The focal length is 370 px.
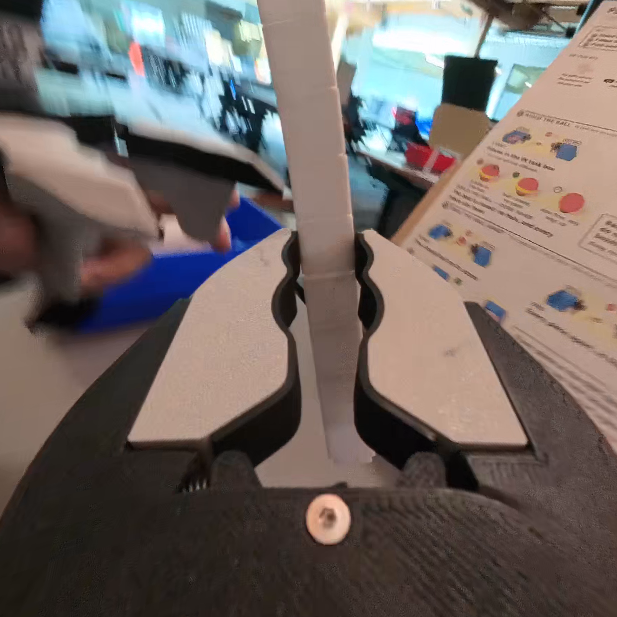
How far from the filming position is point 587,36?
349 mm

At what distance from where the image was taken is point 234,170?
0.589ft

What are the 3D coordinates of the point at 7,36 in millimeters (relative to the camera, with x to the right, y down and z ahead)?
(-143, -130, 169)

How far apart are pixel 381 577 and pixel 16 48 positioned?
254 mm

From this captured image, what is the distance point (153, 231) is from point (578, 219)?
1.116 ft

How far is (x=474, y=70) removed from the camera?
153.6cm

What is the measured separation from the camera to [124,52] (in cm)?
430.5

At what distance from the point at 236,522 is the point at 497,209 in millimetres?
375

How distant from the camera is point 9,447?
0.326 m

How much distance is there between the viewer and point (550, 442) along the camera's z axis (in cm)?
6.5

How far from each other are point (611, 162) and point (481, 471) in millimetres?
370

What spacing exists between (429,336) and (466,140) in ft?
6.530

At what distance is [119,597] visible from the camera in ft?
0.162

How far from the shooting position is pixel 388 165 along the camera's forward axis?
201.8 centimetres

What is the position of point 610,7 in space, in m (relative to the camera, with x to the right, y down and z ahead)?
(0.325, -0.324, 0.343)

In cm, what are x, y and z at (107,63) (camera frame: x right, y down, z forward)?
(-231.0, -285.5, 407.7)

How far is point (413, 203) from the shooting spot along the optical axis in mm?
2690

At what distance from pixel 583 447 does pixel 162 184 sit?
20.6 cm
